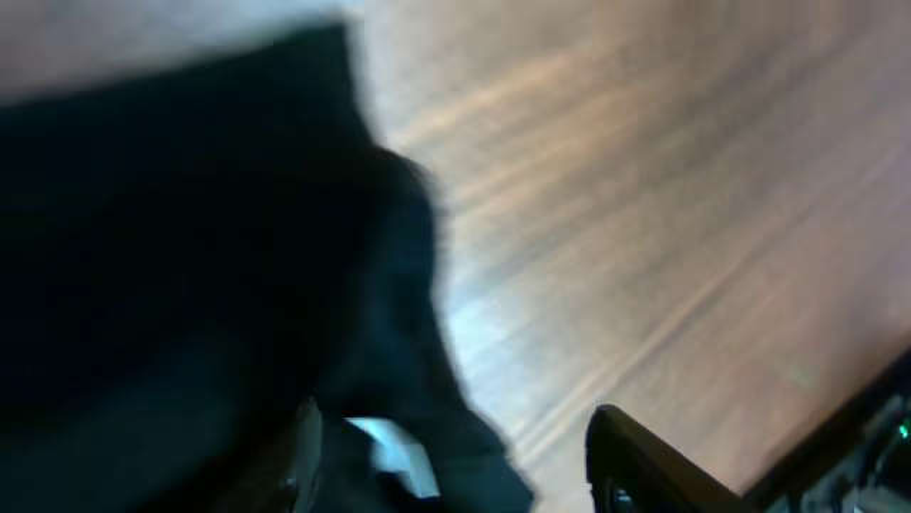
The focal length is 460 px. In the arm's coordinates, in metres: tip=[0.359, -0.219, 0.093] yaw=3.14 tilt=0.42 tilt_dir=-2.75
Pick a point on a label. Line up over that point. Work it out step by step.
Label: pixel (392, 442)
Going straight down, the gripper lands at: (359, 272)
Error right in the picture ≈ 0.011 m
Error up in the picture ≈ -0.084 m
Picture right, in the arm's axes = (cos(yaw), sin(yaw)) = (cos(3.14), sin(3.14)) = (-1.000, 0.002)
Picture up, in the arm's axes = (-sin(yaw), cos(yaw)) = (-0.002, -1.000)
Move = error right × picture right + error up × picture up = 0.011 × (-1.000, 0.002) + (-0.084) × (-0.002, -1.000) = (-0.011, 0.084) m
Goal = tip + move = (0.359, -0.219) + (-0.011, 0.084) = (0.348, -0.135) m
Distance to move = √((-0.011)² + 0.084²) = 0.085 m
Lined up before the move (within 0.02 m)? 0.085 ≥ 0.02, so no
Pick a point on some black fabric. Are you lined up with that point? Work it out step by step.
Black fabric: pixel (170, 257)
Going straight down, the gripper lands at: (359, 272)
Error right in the picture ≈ -0.064 m
Error up in the picture ≈ 0.013 m
Picture right, in the arm's axes = (cos(yaw), sin(yaw)) = (cos(3.14), sin(3.14)) = (-1.000, 0.002)
Picture up, in the arm's axes = (-sin(yaw), cos(yaw)) = (-0.002, -1.000)
Move = error right × picture right + error up × picture up = -0.064 × (-1.000, 0.002) + 0.013 × (-0.002, -1.000) = (0.064, -0.013) m
Goal = tip + move = (0.359, -0.219) + (0.064, -0.013) = (0.423, -0.232) m
Distance to move = √(0.064² + (-0.013)²) = 0.065 m
Lined up (within 0.02 m)? 0.065 ≥ 0.02, so no
